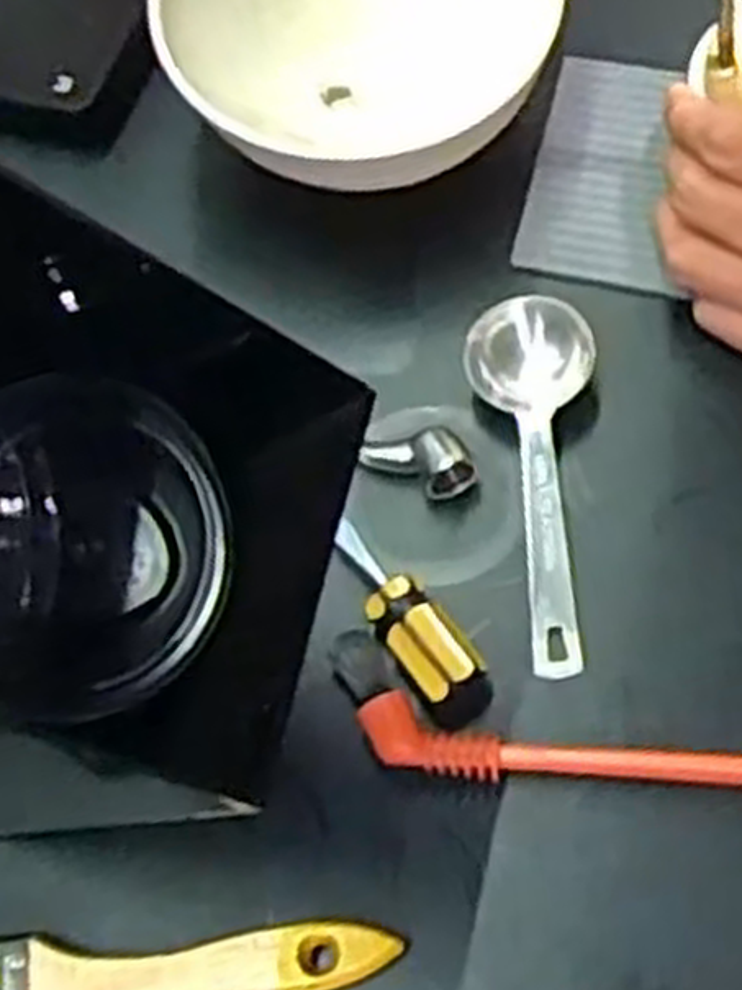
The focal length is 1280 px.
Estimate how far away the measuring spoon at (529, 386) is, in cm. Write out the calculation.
Edges: (497, 303), (582, 672)
True size across the line of sight ≈ 12.7 cm
Apparent size = √((582 − 497)² + (672 − 303)²) = 379 px
Depth = focal length × true size ÷ apparent size = 1280 × 12.7 ÷ 379 = 42.9 cm
